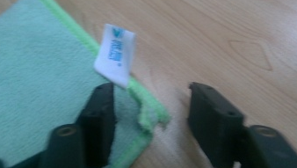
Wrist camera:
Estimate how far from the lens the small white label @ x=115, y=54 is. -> 9.8cm.
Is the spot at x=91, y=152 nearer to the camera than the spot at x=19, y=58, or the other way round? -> The spot at x=91, y=152.
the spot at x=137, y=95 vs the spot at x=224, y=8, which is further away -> The spot at x=224, y=8.
